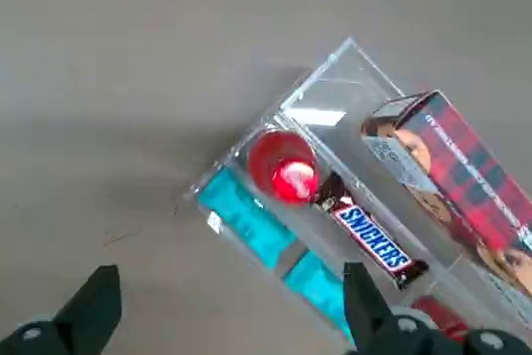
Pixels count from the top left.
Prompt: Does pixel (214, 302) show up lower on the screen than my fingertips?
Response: yes

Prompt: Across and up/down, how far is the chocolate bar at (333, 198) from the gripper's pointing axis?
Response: 8 centimeters to the right; 4 centimeters down

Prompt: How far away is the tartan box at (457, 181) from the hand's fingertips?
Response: roughly 16 centimeters

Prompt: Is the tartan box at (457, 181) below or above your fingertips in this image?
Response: above

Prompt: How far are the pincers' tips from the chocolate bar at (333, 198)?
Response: roughly 25 centimeters

